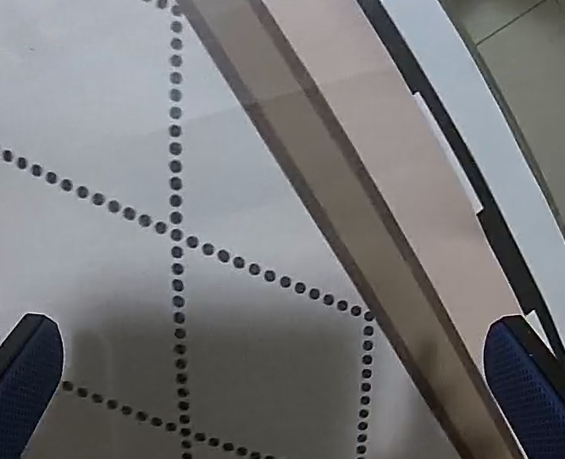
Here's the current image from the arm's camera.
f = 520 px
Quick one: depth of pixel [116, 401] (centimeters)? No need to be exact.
Approximately 15 centimeters.
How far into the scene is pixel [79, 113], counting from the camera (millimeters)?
Pixel [79, 113] sits about 131 millimeters away.
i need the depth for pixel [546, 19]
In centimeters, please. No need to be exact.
The camera is 92 centimeters from pixel [546, 19].
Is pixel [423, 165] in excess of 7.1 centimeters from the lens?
Yep.
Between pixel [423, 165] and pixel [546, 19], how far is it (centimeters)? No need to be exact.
That's roughly 101 centimeters.
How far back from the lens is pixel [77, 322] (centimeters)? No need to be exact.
Maybe 14 centimeters.
